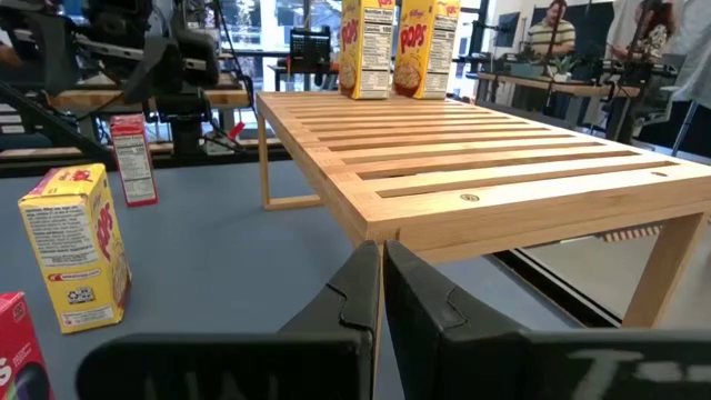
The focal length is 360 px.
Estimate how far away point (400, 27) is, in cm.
46.7
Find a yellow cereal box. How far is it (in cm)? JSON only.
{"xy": [68, 206], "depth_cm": 25.9}
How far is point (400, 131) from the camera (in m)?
0.277
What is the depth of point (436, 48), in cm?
44.5
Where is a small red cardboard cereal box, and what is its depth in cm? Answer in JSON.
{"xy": [131, 153], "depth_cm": 51.0}
